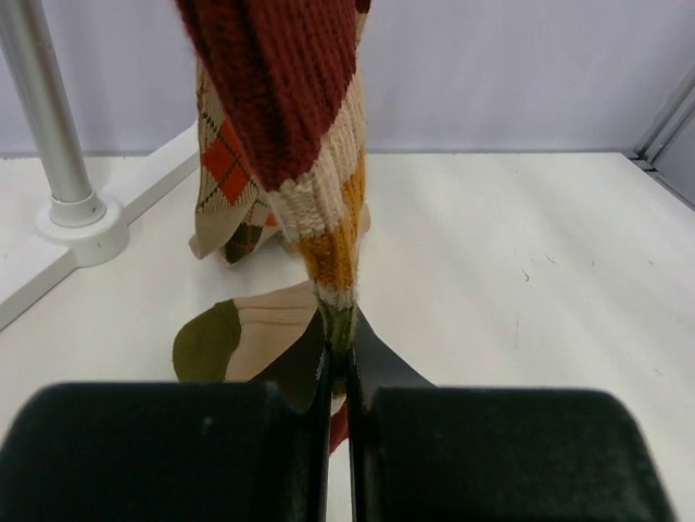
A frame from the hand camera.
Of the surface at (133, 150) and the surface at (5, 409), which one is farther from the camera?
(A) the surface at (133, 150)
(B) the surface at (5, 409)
A
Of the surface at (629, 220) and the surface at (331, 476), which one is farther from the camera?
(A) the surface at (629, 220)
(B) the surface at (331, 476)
A
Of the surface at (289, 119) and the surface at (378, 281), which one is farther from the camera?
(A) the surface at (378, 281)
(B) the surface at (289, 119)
A
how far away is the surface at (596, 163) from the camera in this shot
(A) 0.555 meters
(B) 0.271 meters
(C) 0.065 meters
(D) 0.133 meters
A
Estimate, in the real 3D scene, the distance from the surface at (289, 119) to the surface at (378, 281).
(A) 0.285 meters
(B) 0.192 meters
A
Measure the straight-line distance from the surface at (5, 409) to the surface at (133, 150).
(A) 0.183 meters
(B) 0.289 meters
B
